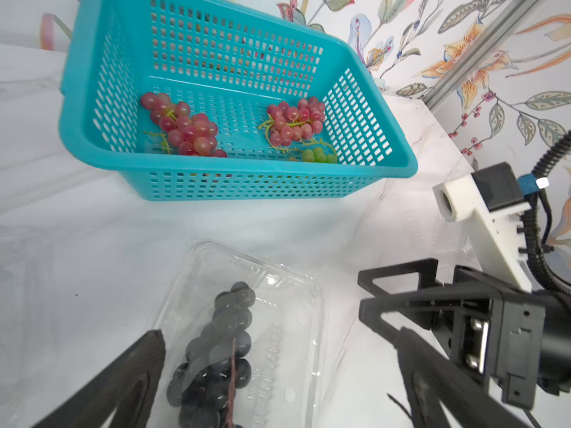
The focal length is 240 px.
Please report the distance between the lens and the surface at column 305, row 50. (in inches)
14.8 inches
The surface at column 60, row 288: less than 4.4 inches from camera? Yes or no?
no
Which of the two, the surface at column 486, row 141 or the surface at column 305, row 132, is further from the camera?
the surface at column 486, row 141
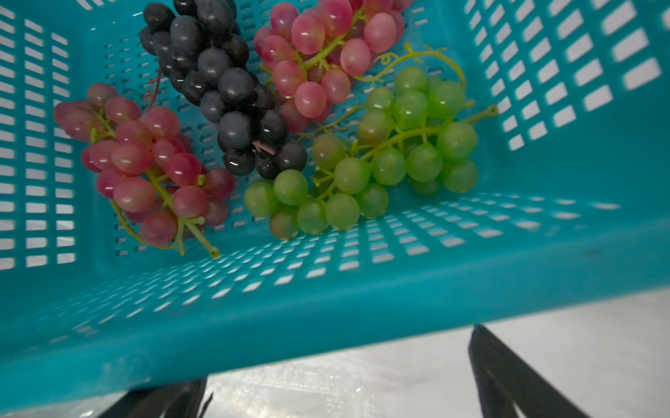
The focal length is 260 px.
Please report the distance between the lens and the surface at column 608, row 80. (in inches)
3.6 inches
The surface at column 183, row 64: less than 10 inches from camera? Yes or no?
yes
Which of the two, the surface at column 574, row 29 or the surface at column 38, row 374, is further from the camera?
the surface at column 574, row 29
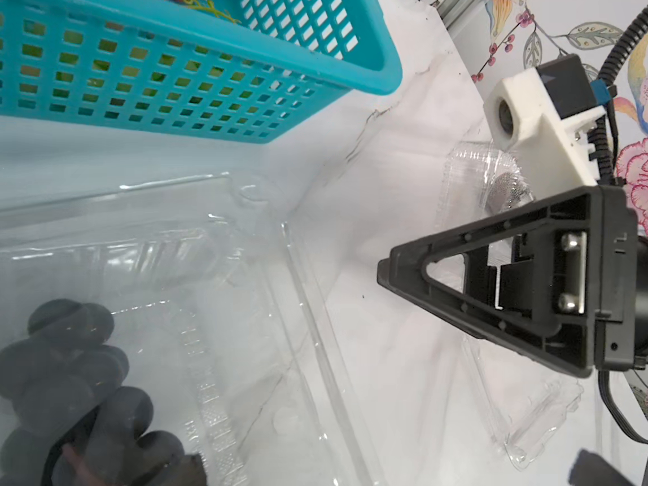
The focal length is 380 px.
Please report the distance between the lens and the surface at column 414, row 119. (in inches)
17.0 inches
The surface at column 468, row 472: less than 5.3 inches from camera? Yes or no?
no
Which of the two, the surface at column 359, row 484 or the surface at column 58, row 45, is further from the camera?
the surface at column 359, row 484
